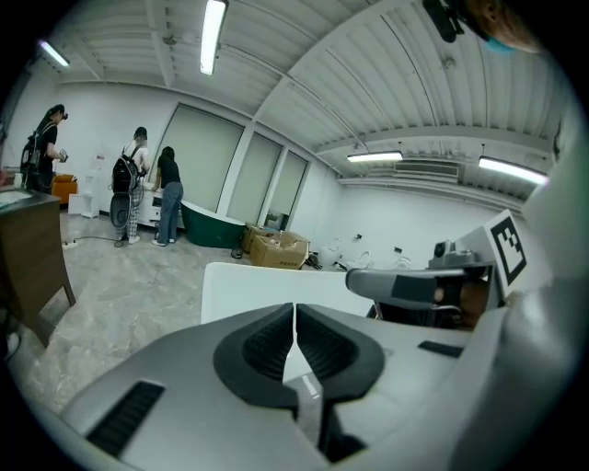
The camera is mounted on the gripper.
Input: Determine whether the spot at (331, 148) is positioned at a distance of less than 7.1 m from the camera. True or false?
Output: true
Input: What distance separates the spot at (324, 210) from the camera, in m? Digits only.
Output: 4.37
Input: How far away does the spot at (248, 210) sit from the point where this was shot, in m? Digits only.
Output: 3.34
Input: The spot at (348, 175) or the spot at (372, 132): which one is farther away from the camera?
Output: spot at (348, 175)
Input: In this image, which is closer: the spot at (330, 254) or the spot at (393, 143)?
Output: spot at (393, 143)
Input: what's the real distance the spot at (331, 148) to the spot at (324, 210)
I need it in m. Digits only.
Output: 1.90
Input: how far the spot at (330, 254) from the spot at (348, 175)
I need it in m. Digits only.
Output: 2.63
